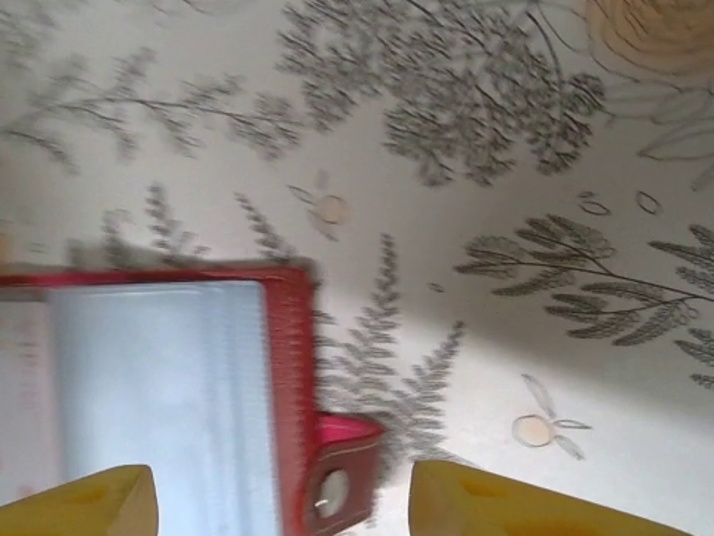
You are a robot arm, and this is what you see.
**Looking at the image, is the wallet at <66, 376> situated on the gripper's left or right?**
Left.

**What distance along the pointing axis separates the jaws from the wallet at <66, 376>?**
~9.2 cm.

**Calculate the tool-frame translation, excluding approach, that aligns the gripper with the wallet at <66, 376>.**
7.1 cm to the left, 4.4 cm down.

